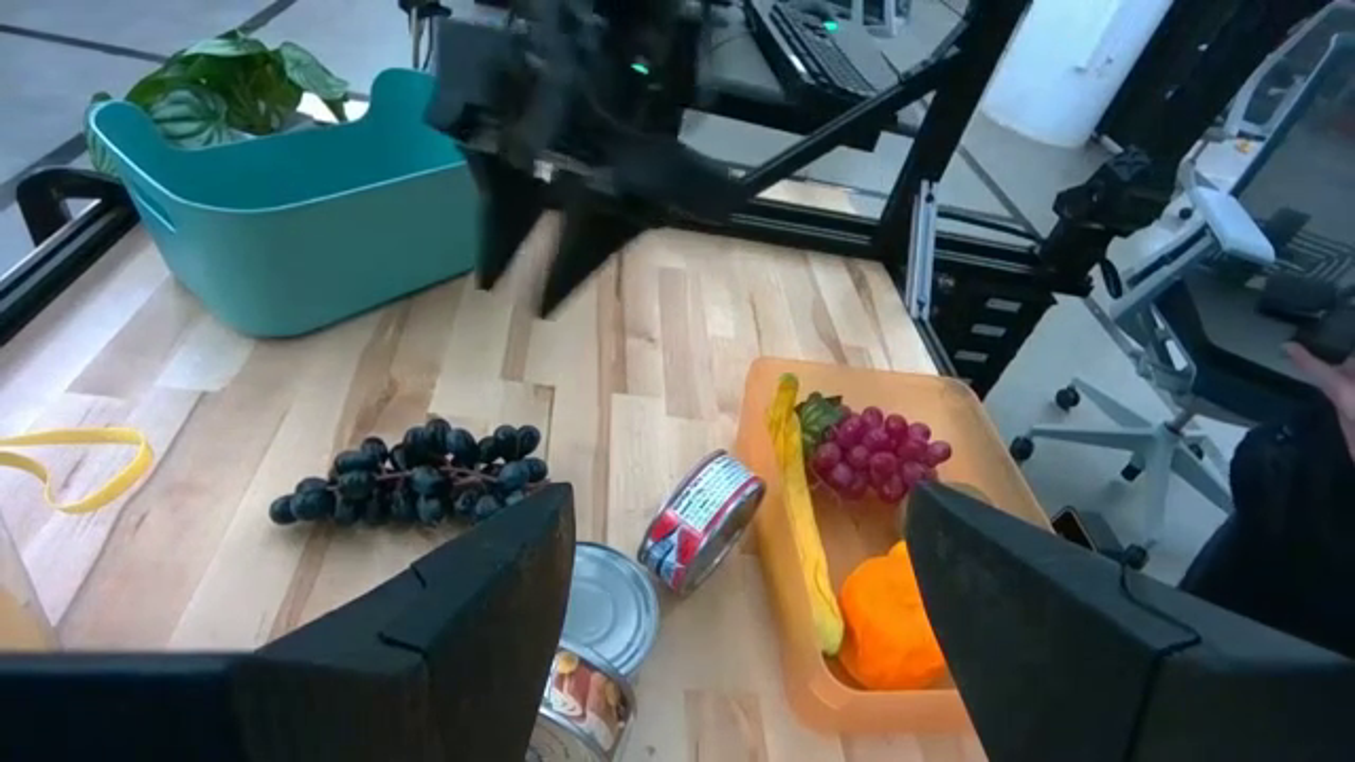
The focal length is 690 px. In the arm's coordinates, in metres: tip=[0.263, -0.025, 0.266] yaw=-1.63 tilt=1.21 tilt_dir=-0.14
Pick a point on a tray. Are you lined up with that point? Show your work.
Tray: pixel (835, 708)
Spot straight below the gripper: below the image
Gap right in the image ~ 0.124 m
Gap up in the image ~ 0.087 m
Image right, in the arm's axes = (cos(yaw), sin(yaw)) = (cos(-1.63), sin(-1.63)) = (-0.059, -0.998)
Image up, in the arm's axes = (-sin(yaw), cos(yaw)) = (0.998, -0.059)
Move = gap right * image right + gap up * image up = 0.124 * (-0.059, -0.998) + 0.087 * (0.998, -0.059) = (0.080, -0.129) m
New position = tip + move = (0.263, -0.025) + (0.080, -0.129) = (0.343, -0.154) m
Distance to move = sqrt(0.080**2 + (-0.129)**2) = 0.152 m
Lined up (within 0.02 m)? 0.152 >= 0.02, so no
